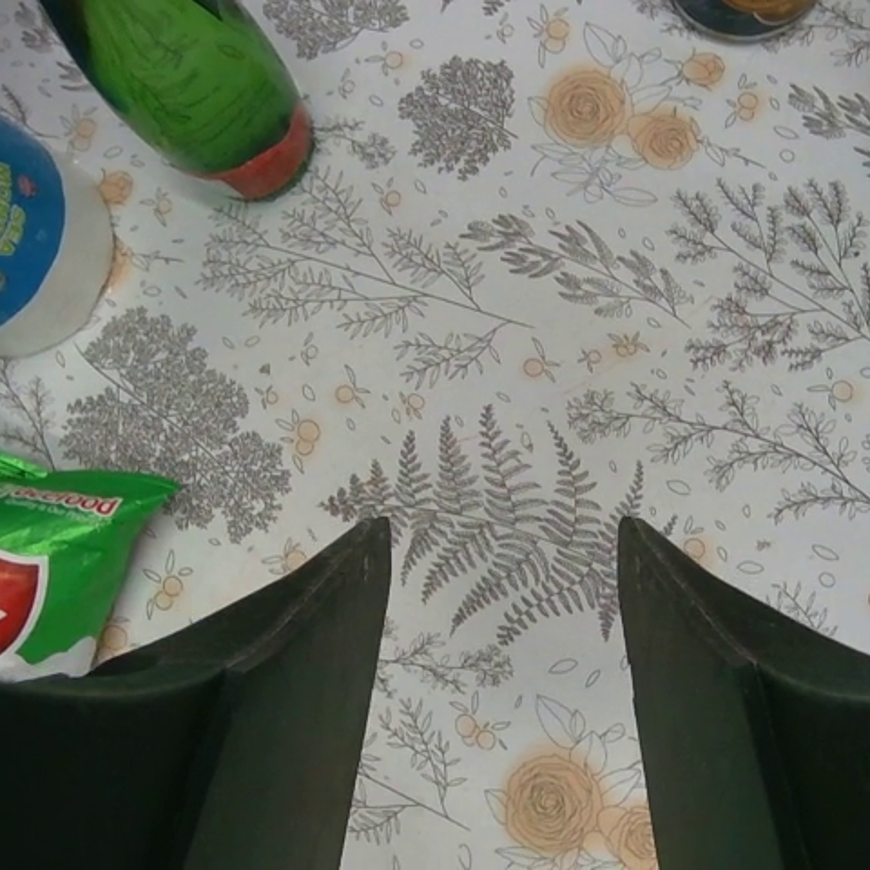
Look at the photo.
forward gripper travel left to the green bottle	188 millimeters
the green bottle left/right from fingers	left: 116 millimeters
